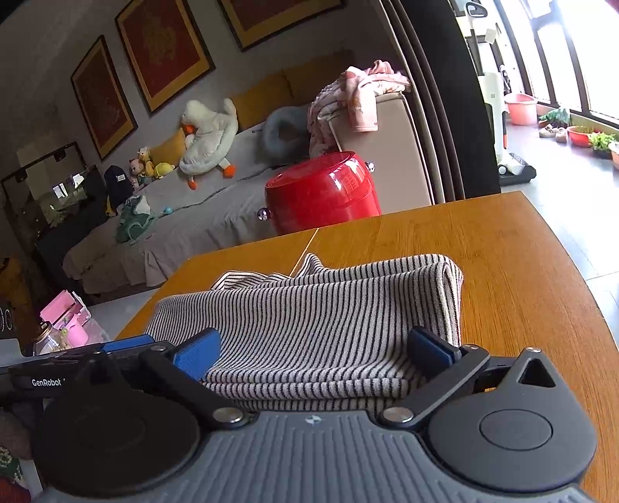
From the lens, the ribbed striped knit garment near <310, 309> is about 0.166 m away.
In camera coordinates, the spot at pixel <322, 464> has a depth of 0.043 m.
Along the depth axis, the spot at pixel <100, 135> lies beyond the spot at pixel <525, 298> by 1.791 m.
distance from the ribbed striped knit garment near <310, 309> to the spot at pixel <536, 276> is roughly 0.164 m
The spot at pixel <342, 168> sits 0.573 m from the camera.
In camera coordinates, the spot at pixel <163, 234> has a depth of 1.294 m.
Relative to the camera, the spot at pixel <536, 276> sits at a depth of 0.162 m.
